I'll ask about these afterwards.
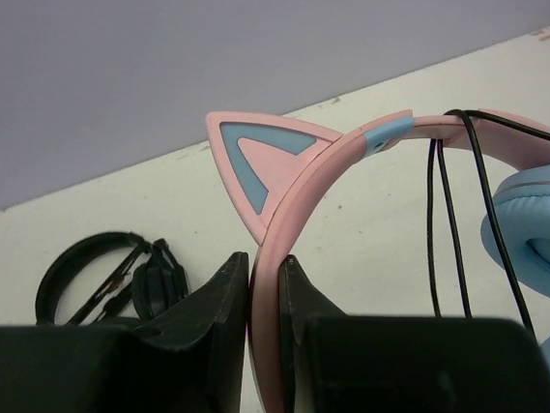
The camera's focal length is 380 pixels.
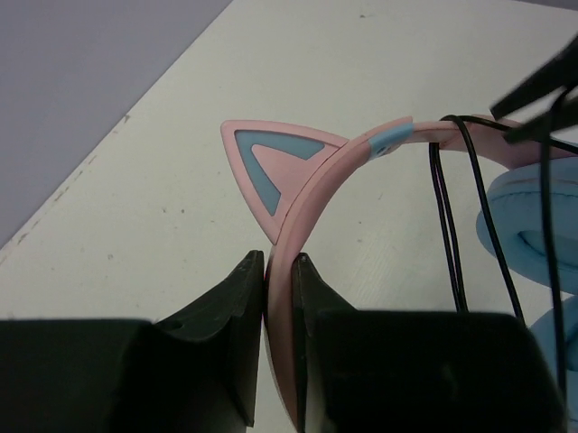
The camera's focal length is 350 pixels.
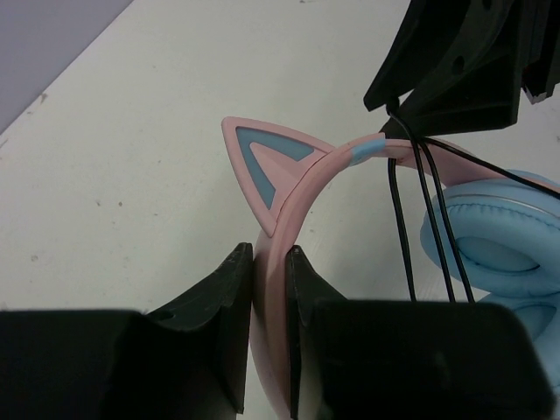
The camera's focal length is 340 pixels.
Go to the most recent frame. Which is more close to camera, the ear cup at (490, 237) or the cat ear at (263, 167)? cat ear
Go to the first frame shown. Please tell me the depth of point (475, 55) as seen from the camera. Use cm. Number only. 67
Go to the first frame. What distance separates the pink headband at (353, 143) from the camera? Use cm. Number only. 15
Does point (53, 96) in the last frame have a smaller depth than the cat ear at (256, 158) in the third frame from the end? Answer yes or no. No
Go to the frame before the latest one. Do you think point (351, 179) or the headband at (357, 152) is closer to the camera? headband at (357, 152)
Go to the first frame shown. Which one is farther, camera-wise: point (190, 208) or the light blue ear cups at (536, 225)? point (190, 208)
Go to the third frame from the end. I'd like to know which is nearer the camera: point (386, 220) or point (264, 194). point (264, 194)
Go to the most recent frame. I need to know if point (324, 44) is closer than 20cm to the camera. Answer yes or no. No
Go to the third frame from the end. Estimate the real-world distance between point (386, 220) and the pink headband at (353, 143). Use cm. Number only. 37
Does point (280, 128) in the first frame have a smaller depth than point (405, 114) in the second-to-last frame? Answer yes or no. Yes
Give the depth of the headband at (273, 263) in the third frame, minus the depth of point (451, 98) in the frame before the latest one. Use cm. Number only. -34
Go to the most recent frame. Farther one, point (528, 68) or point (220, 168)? point (220, 168)
